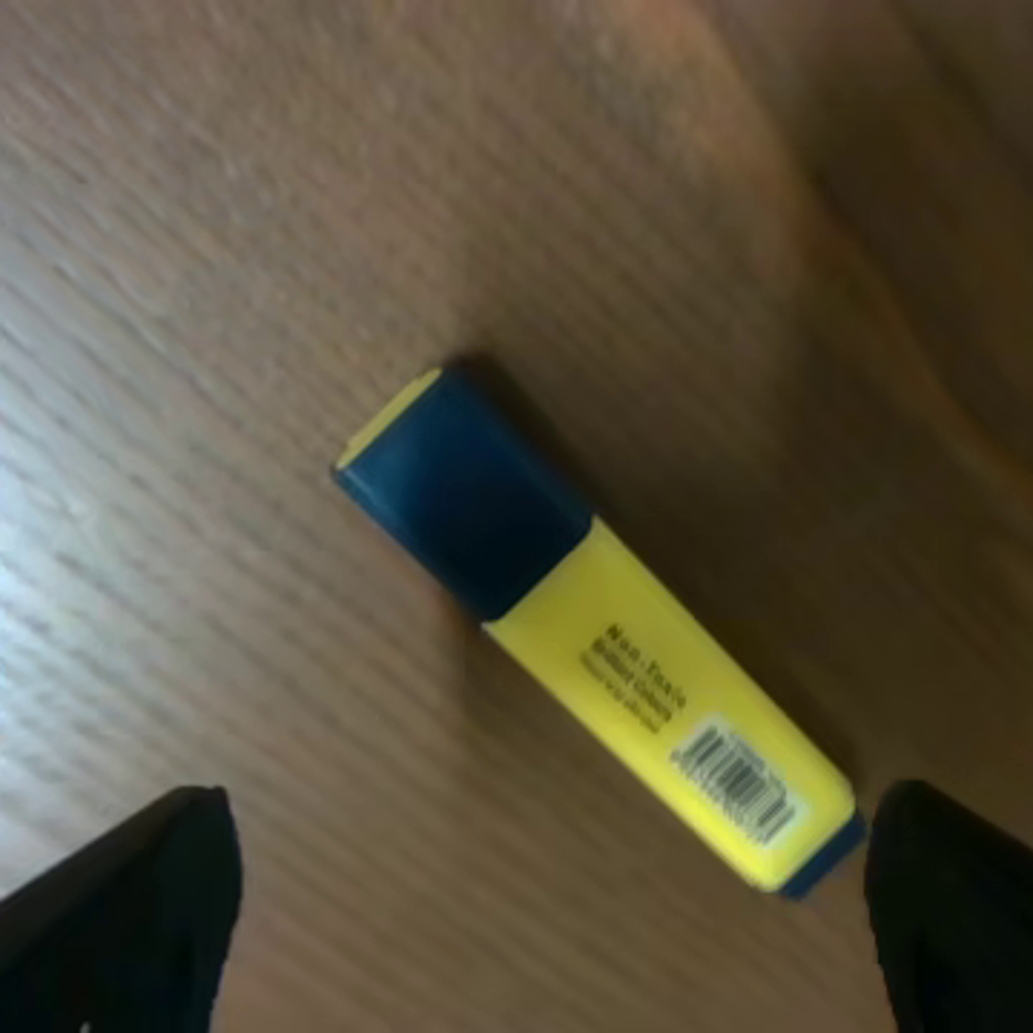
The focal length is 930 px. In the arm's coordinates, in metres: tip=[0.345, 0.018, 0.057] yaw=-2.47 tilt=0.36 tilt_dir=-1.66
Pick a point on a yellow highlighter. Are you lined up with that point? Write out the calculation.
Yellow highlighter: pixel (601, 667)
Where the gripper would land: (448, 651)
Gap right in the image ≈ 0.022 m
Gap up in the image ≈ 0.000 m
Image right, in the arm's axes = (cos(yaw), sin(yaw)) = (cos(-2.47), sin(-2.47)) = (-0.783, -0.622)
Image up, in the arm's axes = (-sin(yaw), cos(yaw)) = (0.622, -0.783)
Move = gap right * image right + gap up * image up = 0.022 * (-0.783, -0.622) + 0.000 * (0.622, -0.783) = (-0.017, -0.014) m
New position = tip + move = (0.345, 0.018) + (-0.017, -0.014) = (0.328, 0.004) m
Distance to move = sqrt((-0.017)^2 + (-0.014)^2) = 0.022 m
Lined up (within 0.02 m)? 0.022 >= 0.02, so no
